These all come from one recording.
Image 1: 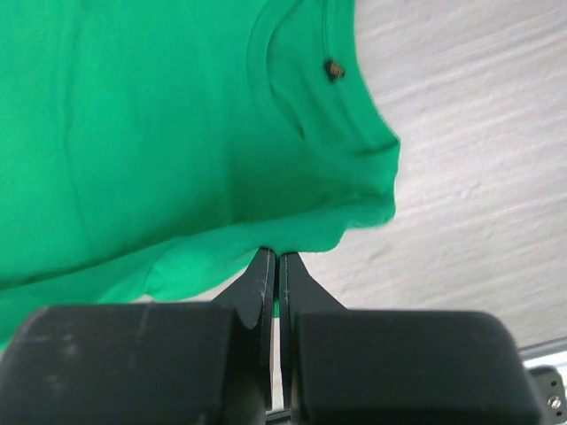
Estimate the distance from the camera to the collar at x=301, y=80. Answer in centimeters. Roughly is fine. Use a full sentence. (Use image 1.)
Looking through the camera, the collar at x=301, y=80 is about 29 cm away.
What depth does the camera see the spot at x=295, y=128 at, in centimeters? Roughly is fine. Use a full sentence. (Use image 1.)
From the lens, the spot at x=295, y=128 is about 30 cm away.
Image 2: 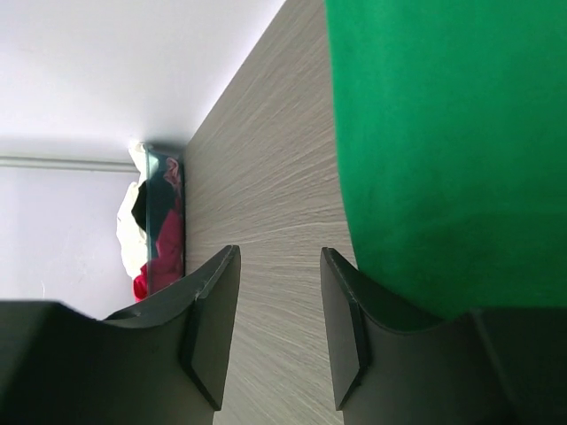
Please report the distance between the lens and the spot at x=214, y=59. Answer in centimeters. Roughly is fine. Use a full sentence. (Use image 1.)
Relative to the camera, the spot at x=214, y=59 sits at a depth of 29 cm.
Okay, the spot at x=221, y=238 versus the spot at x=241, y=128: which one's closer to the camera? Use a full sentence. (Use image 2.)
From the camera's viewpoint, the closer of the spot at x=221, y=238 and the spot at x=241, y=128 is the spot at x=241, y=128.
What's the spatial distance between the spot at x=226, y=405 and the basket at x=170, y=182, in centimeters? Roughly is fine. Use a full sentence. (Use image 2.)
The distance from the spot at x=226, y=405 to the basket at x=170, y=182 is 44 cm.
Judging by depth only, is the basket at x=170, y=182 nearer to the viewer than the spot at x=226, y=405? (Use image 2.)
Nope.
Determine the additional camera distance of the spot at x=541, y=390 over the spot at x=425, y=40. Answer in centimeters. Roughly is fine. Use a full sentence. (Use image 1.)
From the viewpoint, the spot at x=541, y=390 is farther than the spot at x=425, y=40 by approximately 8 cm.
